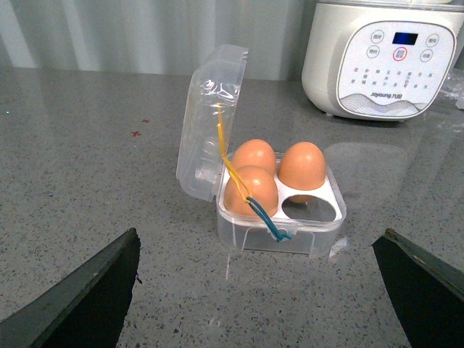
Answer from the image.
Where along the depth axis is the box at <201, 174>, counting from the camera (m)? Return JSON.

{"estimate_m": 0.196}

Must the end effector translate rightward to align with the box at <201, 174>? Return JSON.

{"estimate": false}

